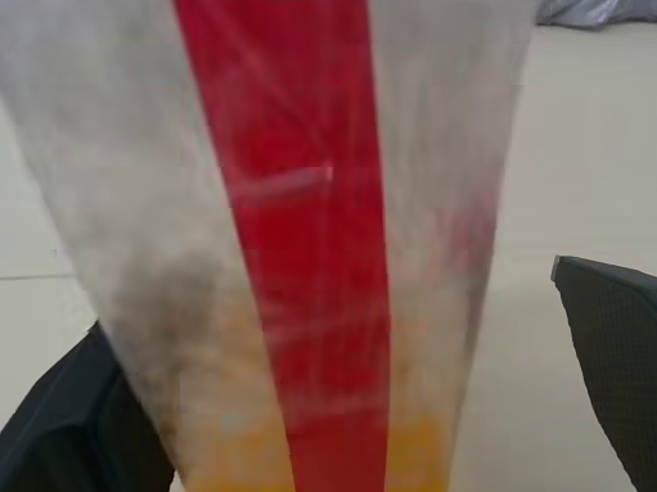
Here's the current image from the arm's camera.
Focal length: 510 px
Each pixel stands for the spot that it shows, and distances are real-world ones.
As the crow flies, the point at (x=189, y=265) to the point at (x=615, y=407) is 67 mm.
Measured from the camera, the closer of the point at (x=628, y=441) and the point at (x=638, y=1) is the point at (x=628, y=441).
The distance from the camera to the point at (x=189, y=265) is 64 mm.
Of the point at (x=570, y=5) and the point at (x=615, y=407), the camera is closer to the point at (x=615, y=407).
Measured from the camera, the point at (x=343, y=487) is 67 mm away.
Looking through the camera, the point at (x=183, y=434) is about 68 mm away.
